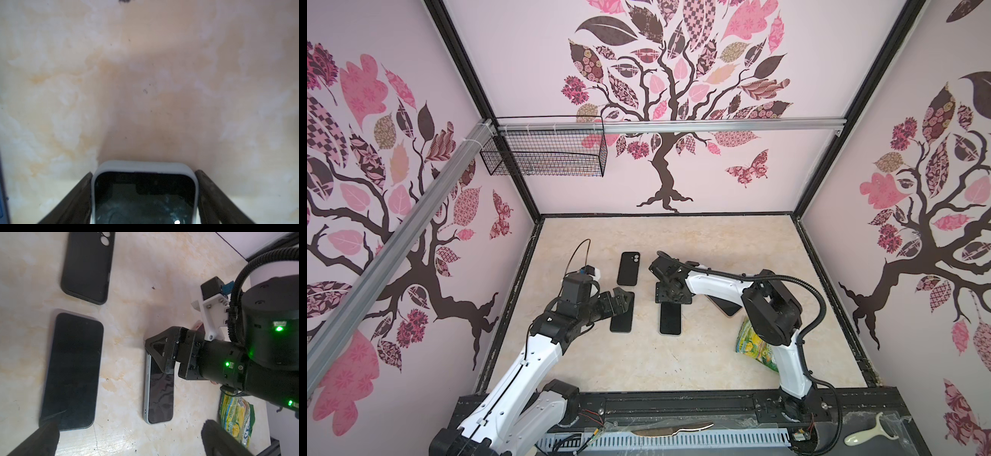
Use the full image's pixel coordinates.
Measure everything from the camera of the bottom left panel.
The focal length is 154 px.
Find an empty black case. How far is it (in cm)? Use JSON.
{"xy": [88, 256], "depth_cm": 25.7}
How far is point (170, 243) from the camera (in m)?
0.392
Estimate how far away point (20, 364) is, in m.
0.190
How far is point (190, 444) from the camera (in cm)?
33.3
